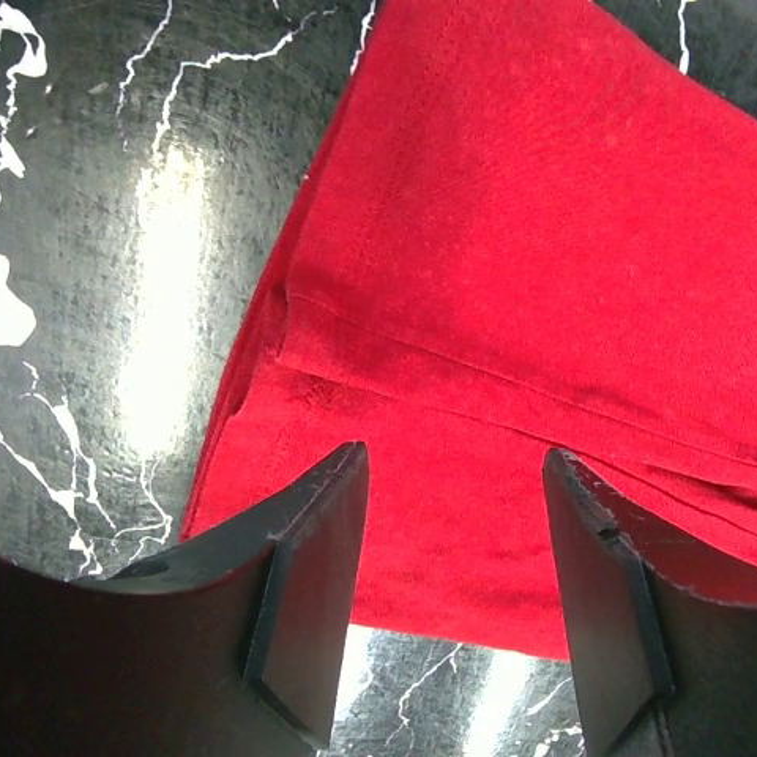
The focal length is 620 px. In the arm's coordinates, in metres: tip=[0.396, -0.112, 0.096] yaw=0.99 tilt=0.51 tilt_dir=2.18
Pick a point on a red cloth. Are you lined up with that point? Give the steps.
Red cloth: pixel (544, 245)
Going straight down, the gripper lands at: (417, 363)
Error right in the picture ≈ 0.045 m
Error up in the picture ≈ 0.038 m
Picture right, in the arm's axes = (cos(yaw), sin(yaw)) = (cos(0.99), sin(0.99)) = (0.549, 0.836)
Picture up, in the arm's axes = (-sin(yaw), cos(yaw)) = (-0.836, 0.549)
Move = error right * picture right + error up * picture up = 0.045 * (0.549, 0.836) + 0.038 * (-0.836, 0.549) = (-0.007, 0.058) m
Target = tip + move = (0.396, -0.112) + (-0.007, 0.058) = (0.389, -0.054) m
Distance to move = sqrt((-0.007)^2 + 0.058^2) = 0.058 m
Lined up (within 0.02 m)? 0.058 >= 0.02, so no
